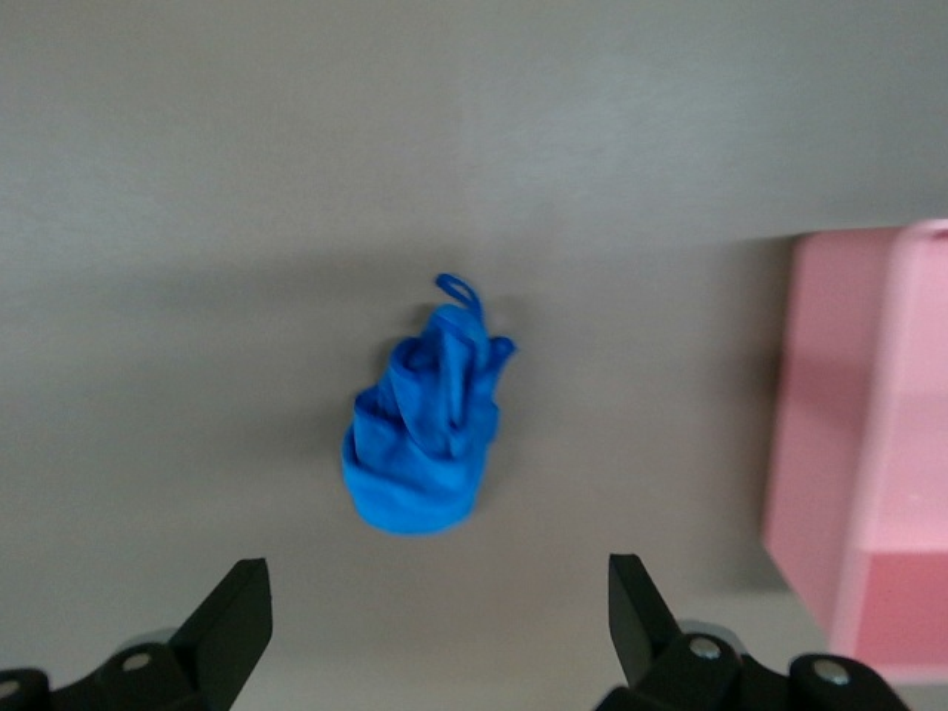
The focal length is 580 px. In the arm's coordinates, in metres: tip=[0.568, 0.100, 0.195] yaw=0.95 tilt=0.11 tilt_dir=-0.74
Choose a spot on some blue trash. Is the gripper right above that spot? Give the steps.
Blue trash: at (422, 430)
Going straight down, the gripper lands at: (458, 404)
Error right in the picture ~ -0.020 m
Error up in the picture ~ -0.015 m
Picture right, in the arm's axes = (cos(yaw), sin(yaw)) = (cos(0.95), sin(0.95)) = (0.582, 0.813)
Picture up, in the arm's axes = (-sin(yaw), cos(yaw)) = (-0.813, 0.582)
Move = error right * picture right + error up * picture up = -0.020 * (0.582, 0.813) + (-0.015) * (-0.813, 0.582) = (0.001, -0.025) m
Target = tip + move = (0.568, 0.100) + (0.001, -0.025) = (0.569, 0.075) m
Distance to move = sqrt(0.001**2 + (-0.025)**2) = 0.025 m
Lined up (within 0.02 m)? 0.025 >= 0.02, so no
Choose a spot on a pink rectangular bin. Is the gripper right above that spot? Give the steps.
Pink rectangular bin: at (856, 496)
Going straight down, the gripper lands at: (458, 404)
Error right in the picture ~ 0.203 m
Error up in the picture ~ -0.040 m
Picture right, in the arm's axes = (cos(yaw), sin(yaw)) = (cos(0.95), sin(0.95)) = (0.582, 0.813)
Picture up, in the arm's axes = (-sin(yaw), cos(yaw)) = (-0.813, 0.582)
Move = error right * picture right + error up * picture up = 0.203 * (0.582, 0.813) + (-0.040) * (-0.813, 0.582) = (0.151, 0.142) m
Target = tip + move = (0.568, 0.100) + (0.151, 0.142) = (0.719, 0.242) m
Distance to move = sqrt(0.151**2 + 0.142**2) = 0.207 m
Lined up (within 0.02 m)? 0.207 >= 0.02, so no
